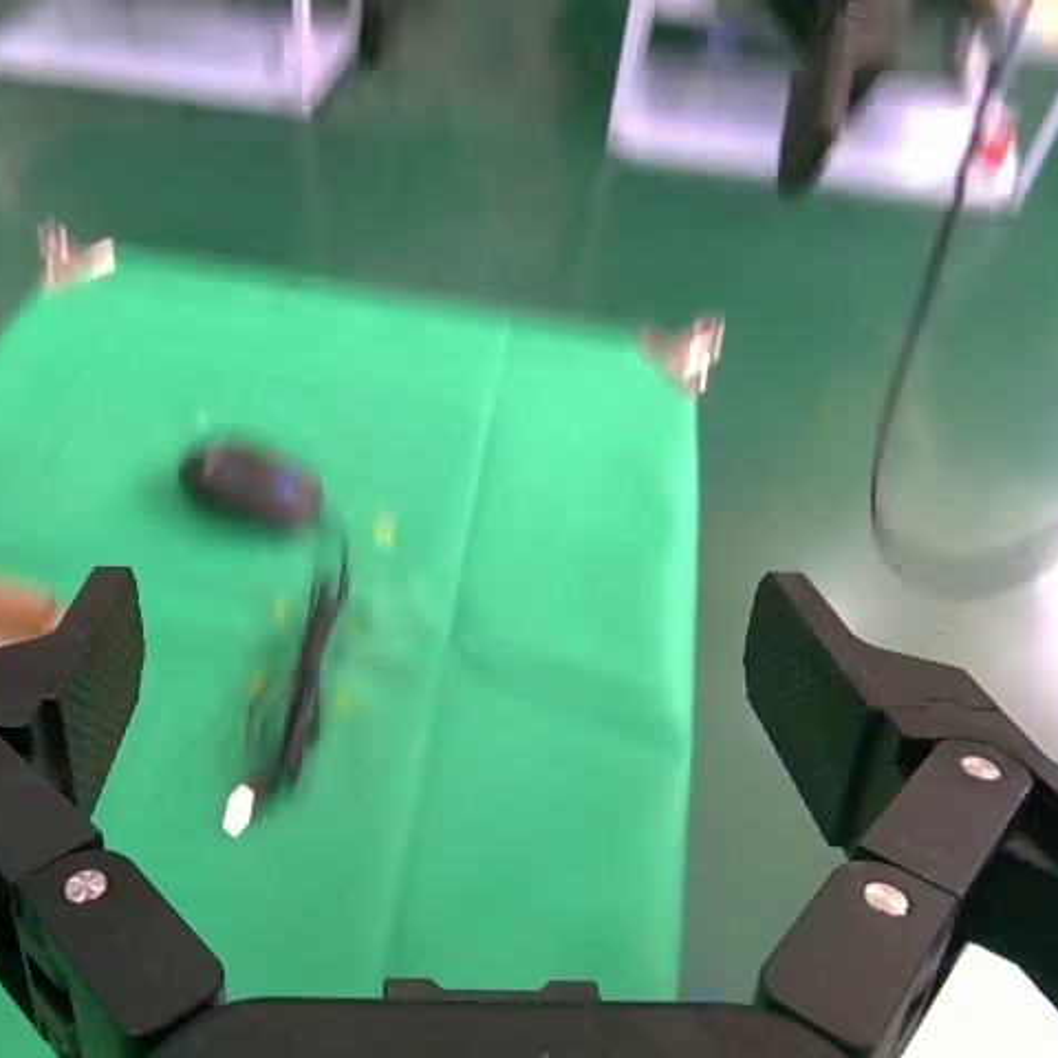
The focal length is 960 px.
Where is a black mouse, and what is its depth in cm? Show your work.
Pixel: (243, 483)
Edge pixels: (183, 465), (321, 504)
Size in the image = √((321 − 183)² + (504 − 465)²) = 143 px
Physical size ≈ 10.1 cm
Depth = focal length × physical size / size in the image = 960 × 10.1 / 143 = 67.8 cm
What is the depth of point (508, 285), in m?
2.060
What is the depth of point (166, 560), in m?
0.647
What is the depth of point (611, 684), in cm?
59.9
